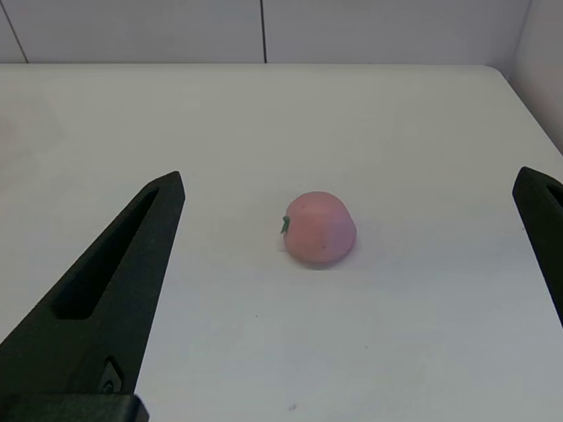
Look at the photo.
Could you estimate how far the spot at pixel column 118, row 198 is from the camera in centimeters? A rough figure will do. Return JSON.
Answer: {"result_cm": 46}
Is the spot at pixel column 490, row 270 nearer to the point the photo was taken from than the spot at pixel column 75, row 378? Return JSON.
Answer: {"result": false}
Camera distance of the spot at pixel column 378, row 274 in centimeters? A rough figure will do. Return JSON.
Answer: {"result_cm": 36}
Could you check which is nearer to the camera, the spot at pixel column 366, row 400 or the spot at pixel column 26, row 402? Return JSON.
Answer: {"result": "spot at pixel column 26, row 402"}
